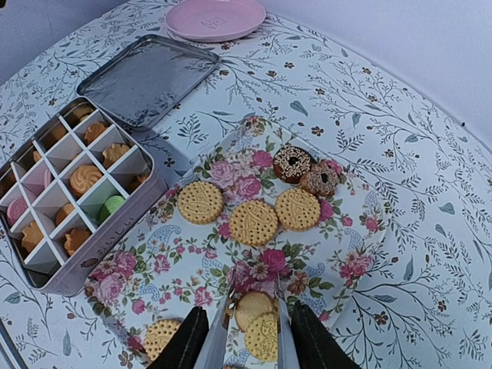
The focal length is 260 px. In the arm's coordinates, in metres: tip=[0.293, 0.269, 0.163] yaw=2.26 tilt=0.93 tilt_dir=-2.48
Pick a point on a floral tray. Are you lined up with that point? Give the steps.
Floral tray: pixel (170, 267)
Where the gripper would land if lowered straight down: (245, 314)
Offset right in the image ≈ -0.073 m
Offset up in the image ≈ 0.046 m
Image right, in the arm's axes = (cos(yaw), sin(yaw)) = (cos(2.26), sin(2.26)) = (-0.636, 0.772)
Image up, in the arm's axes = (-sin(yaw), cos(yaw)) = (-0.772, -0.636)
Move = offset right · image right + offset up · image up = -0.073 · (-0.636, 0.772) + 0.046 · (-0.772, -0.636) = (0.011, -0.086) m
Goal = tip + move = (0.293, 0.269) + (0.011, -0.086) = (0.304, 0.183) m
Length of the move = √(0.011² + (-0.086)²) = 0.087 m
Lined up (within 0.02 m)? 0.087 ≥ 0.02, so no
